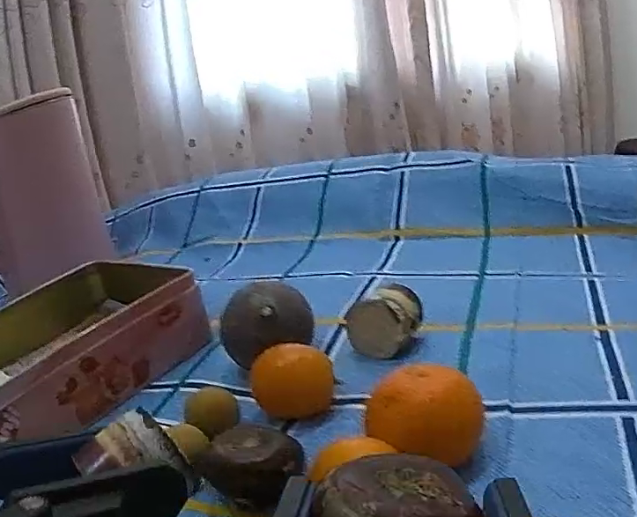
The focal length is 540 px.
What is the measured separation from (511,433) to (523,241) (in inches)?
9.40

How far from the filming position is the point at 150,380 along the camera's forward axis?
1.006ft

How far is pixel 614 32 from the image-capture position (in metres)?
2.151

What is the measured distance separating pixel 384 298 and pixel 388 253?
157 mm

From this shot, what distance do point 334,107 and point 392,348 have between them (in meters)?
1.291

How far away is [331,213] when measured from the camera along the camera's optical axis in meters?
0.512

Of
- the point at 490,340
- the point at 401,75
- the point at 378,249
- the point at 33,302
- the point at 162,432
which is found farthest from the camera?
the point at 401,75

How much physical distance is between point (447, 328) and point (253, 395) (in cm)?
12.0

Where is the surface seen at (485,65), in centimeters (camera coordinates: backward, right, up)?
(-178.9, 56.8, 70.9)

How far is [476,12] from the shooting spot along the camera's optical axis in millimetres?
1732

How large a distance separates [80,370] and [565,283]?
0.302 meters

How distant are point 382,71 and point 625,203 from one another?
1213mm

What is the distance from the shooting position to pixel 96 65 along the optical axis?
109.9 centimetres

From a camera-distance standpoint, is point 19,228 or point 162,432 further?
point 19,228

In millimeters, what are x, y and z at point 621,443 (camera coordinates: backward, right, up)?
(-179, 118, -70)

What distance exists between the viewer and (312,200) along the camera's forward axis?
530mm

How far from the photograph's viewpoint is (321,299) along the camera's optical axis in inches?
14.66

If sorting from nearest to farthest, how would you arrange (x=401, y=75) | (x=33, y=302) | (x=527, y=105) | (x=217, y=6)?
(x=33, y=302) < (x=217, y=6) < (x=401, y=75) < (x=527, y=105)

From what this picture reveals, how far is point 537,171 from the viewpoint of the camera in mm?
439

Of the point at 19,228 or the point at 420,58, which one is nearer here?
the point at 19,228

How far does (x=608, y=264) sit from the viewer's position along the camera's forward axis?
1.150 feet

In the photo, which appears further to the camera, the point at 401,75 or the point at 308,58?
the point at 401,75

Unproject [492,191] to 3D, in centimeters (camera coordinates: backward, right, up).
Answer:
(-44.9, 14.8, 6.1)
